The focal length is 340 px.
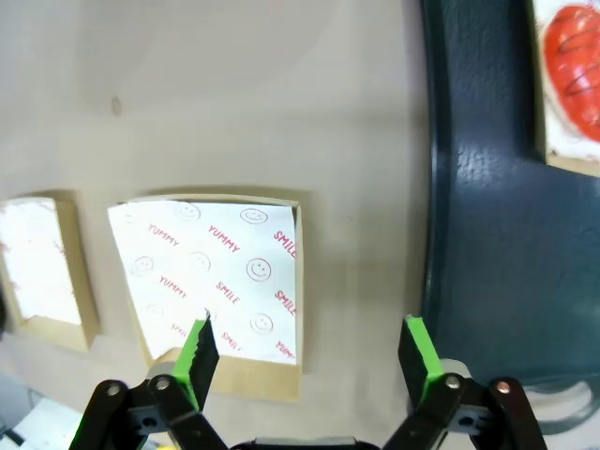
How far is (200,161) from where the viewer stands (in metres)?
0.223

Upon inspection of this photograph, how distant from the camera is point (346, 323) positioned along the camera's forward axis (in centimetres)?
23.6

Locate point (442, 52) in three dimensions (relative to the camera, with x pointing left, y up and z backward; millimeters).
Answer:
(-85, 110, -176)

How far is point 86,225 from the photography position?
25.5 centimetres

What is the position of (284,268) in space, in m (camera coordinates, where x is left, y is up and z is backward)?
(0.014, -0.025, -0.231)

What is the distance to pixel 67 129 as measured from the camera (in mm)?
235

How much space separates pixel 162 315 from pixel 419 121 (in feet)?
0.769

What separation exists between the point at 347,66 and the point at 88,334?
0.307 metres

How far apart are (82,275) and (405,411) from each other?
0.994 feet

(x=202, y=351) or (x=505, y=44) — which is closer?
(x=202, y=351)

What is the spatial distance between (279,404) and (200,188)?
188 mm

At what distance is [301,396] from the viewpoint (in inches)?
10.17

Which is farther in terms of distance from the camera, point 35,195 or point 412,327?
point 35,195

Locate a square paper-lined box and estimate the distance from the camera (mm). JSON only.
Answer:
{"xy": [217, 273], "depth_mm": 239}

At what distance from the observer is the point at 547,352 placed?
210 millimetres

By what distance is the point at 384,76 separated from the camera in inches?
7.55

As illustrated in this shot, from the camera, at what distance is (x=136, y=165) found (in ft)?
0.762

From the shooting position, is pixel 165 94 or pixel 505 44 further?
pixel 165 94
